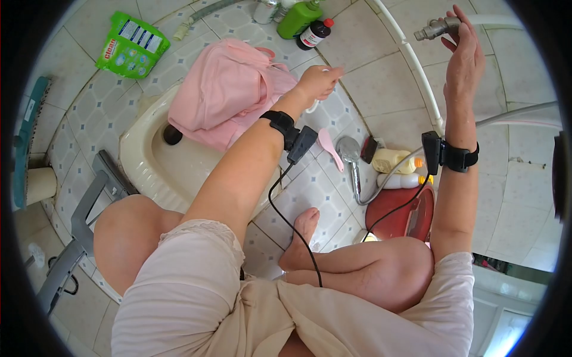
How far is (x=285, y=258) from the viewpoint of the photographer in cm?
57.7

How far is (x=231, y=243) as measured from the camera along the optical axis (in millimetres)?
186

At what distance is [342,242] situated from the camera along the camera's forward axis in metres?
0.742

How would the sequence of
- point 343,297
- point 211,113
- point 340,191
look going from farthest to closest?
point 340,191
point 211,113
point 343,297

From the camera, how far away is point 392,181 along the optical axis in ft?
2.265

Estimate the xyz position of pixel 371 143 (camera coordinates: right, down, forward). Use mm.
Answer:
(345, -147, 713)

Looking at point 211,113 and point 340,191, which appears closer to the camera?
point 211,113

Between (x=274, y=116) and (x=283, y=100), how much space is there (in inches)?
1.79

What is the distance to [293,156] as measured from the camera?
1.016 feet

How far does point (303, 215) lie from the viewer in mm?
593

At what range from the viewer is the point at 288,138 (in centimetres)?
30.4

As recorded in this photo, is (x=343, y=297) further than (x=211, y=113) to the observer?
No

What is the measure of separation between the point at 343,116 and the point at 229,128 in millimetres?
442

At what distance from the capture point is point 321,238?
68.4cm

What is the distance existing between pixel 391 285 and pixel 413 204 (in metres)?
0.437

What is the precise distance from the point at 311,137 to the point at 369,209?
1.965 ft

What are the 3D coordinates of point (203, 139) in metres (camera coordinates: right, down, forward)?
(-0.236, -0.107, 0.454)

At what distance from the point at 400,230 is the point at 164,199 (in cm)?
81.4

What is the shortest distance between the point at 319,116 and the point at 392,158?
344 millimetres

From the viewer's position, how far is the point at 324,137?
2.028 ft

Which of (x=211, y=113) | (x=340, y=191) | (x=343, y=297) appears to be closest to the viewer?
(x=343, y=297)

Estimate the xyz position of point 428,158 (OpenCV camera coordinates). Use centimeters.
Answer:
(22.7, -3.3, 23.5)
